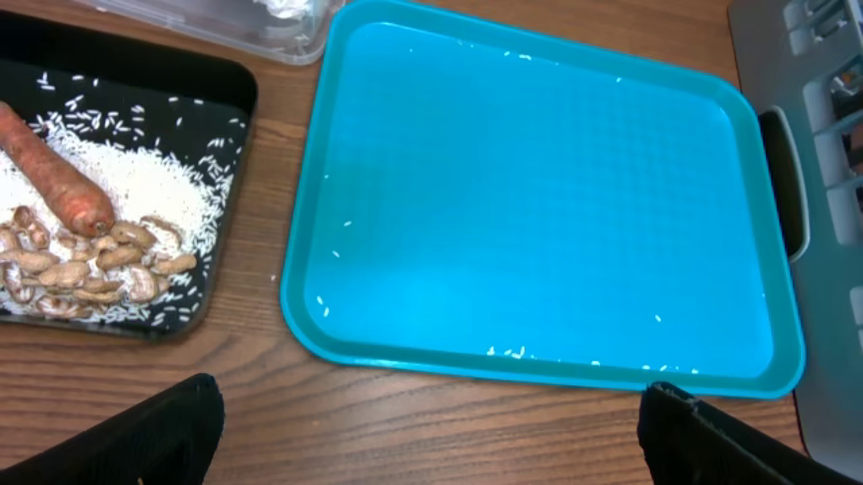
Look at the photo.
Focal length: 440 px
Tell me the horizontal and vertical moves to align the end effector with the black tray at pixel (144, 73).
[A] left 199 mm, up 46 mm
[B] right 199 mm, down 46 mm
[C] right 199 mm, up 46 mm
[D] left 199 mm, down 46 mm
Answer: A
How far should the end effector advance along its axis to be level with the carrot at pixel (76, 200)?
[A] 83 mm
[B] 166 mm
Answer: B
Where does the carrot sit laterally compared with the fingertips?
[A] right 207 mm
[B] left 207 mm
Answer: B
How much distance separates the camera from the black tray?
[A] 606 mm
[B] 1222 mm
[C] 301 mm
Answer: C
